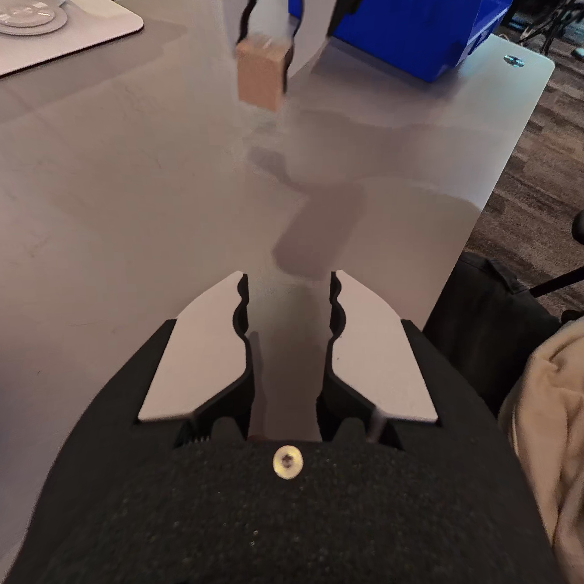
- what is distance of the surface at <260, 65> to the camera
- About 20.1 cm
- Measure the straight-line distance from the surface at <155, 265> to the surface at <260, 65>.
- About 18.4 cm
- Which is closer: the surface at <542, 349>, the surface at <155, 265>?
- The surface at <155, 265>
- The surface at <295, 381> vs the surface at <484, 275>, which is nearer the lens?
- The surface at <295, 381>
- Tell me the distance from the camera to the surface at <43, 157>.
- About 22.1 cm
- How far back from the lens is the surface at <545, 298>?
- About 114.0 cm
